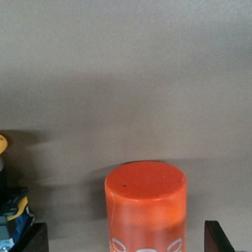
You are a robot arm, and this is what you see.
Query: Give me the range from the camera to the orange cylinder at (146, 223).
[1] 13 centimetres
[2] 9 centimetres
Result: 1
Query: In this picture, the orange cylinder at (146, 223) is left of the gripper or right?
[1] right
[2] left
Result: 1
